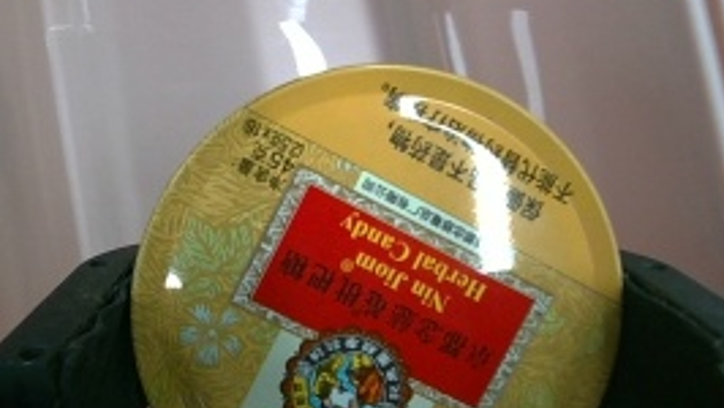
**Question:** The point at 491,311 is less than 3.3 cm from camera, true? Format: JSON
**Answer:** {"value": false}

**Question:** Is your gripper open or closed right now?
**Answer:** It is open, with its fingers apart on either side of the tin.

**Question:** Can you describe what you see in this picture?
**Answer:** A round gold tin of Nin Jiom Herbal Candy with a red label appears upside down between two dark gripper fingers, in front of a shiny, pale pinkish-grey surface.

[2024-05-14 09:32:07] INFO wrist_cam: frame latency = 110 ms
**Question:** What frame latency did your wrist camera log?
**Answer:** 110 ms

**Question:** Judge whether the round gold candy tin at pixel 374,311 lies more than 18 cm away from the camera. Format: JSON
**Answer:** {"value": false}

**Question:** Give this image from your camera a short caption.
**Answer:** Herbal candy tin at the gripper

